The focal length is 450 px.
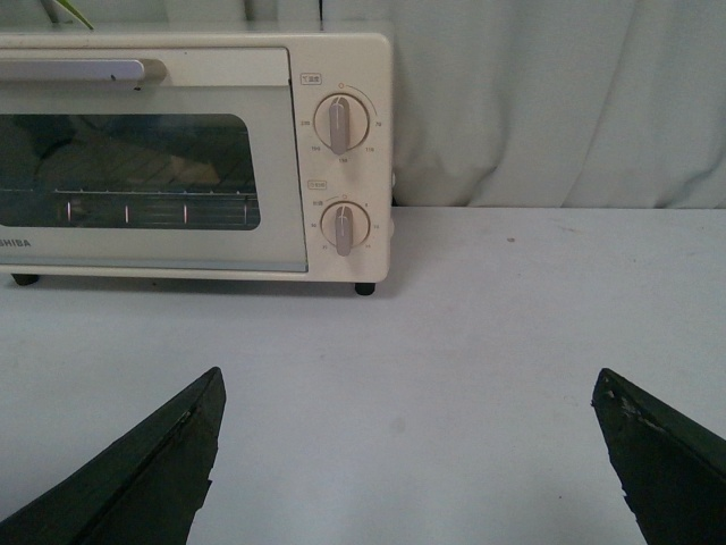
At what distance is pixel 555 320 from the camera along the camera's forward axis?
1.205 feet

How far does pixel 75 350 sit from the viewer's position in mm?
331

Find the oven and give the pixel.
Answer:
[194,159]

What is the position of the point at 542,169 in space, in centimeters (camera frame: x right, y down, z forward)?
(20.7, -12.5, 51.9)

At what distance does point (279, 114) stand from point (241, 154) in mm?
41

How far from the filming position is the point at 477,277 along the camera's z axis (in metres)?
0.42

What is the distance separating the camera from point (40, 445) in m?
0.26

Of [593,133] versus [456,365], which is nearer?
[456,365]

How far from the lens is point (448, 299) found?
391 millimetres

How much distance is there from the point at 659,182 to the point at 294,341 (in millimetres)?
468

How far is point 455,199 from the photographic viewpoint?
1.823 feet

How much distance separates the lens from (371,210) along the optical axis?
0.32 meters

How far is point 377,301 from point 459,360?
93mm

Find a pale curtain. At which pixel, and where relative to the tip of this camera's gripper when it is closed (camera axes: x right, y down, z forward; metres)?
(567, 102), offset (0.204, -0.204, 0.365)

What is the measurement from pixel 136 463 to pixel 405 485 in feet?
0.66

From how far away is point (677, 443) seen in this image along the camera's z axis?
7.5cm

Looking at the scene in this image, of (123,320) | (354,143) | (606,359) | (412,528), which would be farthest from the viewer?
(123,320)

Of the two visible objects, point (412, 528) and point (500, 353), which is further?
point (500, 353)

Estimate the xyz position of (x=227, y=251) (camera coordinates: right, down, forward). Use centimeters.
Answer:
(-10.6, -2.1, 35.2)
